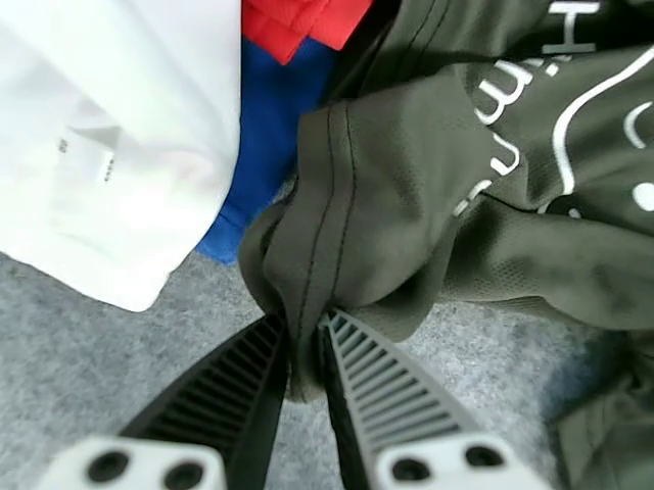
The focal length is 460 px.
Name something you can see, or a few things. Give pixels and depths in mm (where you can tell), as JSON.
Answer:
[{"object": "white shirt", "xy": [112, 133], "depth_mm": 139}, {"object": "blue shirt", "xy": [268, 113], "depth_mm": 151}, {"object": "red shirt", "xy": [300, 15]}, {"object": "olive shirt", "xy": [409, 184], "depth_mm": 126}]

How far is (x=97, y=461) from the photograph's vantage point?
0.229ft

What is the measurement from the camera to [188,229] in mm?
153

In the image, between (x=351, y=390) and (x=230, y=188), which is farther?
(x=230, y=188)

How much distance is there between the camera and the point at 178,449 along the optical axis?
0.240 feet

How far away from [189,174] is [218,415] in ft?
0.256

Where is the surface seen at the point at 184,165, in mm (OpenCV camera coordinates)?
(-40, -22, 139)

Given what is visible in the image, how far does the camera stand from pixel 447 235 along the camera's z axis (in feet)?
0.457

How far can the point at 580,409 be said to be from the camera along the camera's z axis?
0.171 m

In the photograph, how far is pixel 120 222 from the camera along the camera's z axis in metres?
0.153

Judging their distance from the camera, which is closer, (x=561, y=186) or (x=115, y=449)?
(x=115, y=449)

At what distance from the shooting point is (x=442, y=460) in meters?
0.072

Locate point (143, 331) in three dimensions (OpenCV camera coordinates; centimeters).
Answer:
(-6.6, 3.4, 17.5)

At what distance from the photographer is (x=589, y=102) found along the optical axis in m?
0.136

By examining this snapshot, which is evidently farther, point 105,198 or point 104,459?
point 105,198

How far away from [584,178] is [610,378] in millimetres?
81

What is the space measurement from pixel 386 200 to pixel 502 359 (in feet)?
0.279

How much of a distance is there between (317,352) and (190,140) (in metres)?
0.070
